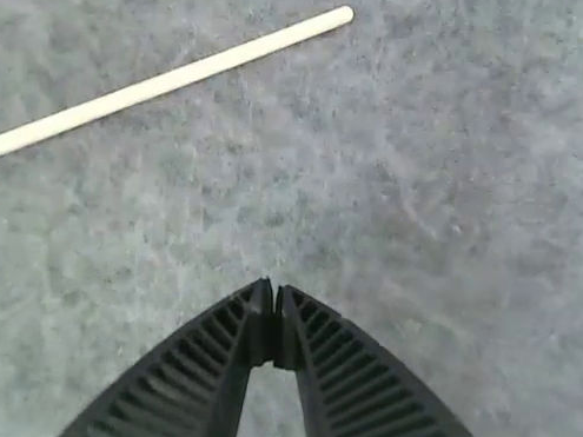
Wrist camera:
Operator: Please report the distance between the lens and the point at (351,90).
Robot: I'd estimate 18.3 cm.
Operator: The wooden chopstick near (140,91) is how far from the camera?
Robot: About 17.3 cm.
Operator: closest to cam between the point at (5,311) and the point at (564,171)?
Robot: The point at (5,311) is nearer the lens.
Operator: Say the depth of the point at (442,74).
Robot: Maybe 18.8 cm.
